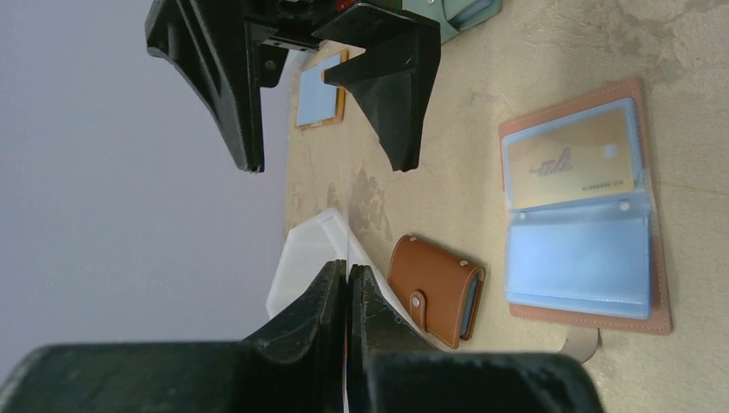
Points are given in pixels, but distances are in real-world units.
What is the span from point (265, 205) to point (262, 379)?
68.5 cm

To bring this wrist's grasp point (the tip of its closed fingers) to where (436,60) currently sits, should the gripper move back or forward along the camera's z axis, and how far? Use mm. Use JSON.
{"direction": "forward", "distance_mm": 63}

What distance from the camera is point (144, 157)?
0.59 metres

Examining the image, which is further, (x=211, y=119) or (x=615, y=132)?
(x=211, y=119)

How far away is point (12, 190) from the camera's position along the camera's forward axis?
0.50 meters

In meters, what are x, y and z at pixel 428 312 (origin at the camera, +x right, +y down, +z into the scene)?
(0.057, 0.100, 0.356)

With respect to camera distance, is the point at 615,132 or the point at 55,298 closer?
the point at 615,132

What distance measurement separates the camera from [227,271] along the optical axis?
0.67 metres

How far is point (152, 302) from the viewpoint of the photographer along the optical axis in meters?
0.60

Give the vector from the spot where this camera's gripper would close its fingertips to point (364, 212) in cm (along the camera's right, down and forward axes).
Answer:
(0.1, -1.9, 33.8)

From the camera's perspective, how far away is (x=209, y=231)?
64.7 centimetres

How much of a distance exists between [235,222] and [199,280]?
4.62 inches

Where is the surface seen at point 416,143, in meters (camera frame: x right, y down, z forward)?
(0.027, -0.036, 0.208)

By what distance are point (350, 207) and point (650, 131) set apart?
1.162 ft

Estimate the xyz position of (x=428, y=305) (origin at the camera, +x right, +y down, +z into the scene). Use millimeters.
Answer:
(57, 93, 356)

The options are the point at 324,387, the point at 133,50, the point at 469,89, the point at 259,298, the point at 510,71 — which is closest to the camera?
the point at 324,387

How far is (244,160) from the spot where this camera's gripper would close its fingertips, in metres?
0.06

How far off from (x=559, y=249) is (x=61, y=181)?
2.108 feet

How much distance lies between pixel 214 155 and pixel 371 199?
1.100 ft

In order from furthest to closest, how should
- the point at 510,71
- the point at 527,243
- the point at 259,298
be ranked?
the point at 259,298 > the point at 510,71 > the point at 527,243

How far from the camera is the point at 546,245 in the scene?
27.0 centimetres

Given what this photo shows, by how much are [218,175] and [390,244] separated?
0.38 m

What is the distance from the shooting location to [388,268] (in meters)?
0.44

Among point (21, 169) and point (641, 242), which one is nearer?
point (641, 242)

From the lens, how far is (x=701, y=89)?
21.0cm

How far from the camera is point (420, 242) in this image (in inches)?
15.05

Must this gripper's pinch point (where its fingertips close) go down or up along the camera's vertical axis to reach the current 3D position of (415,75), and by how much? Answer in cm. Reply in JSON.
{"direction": "up", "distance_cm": 9.7}
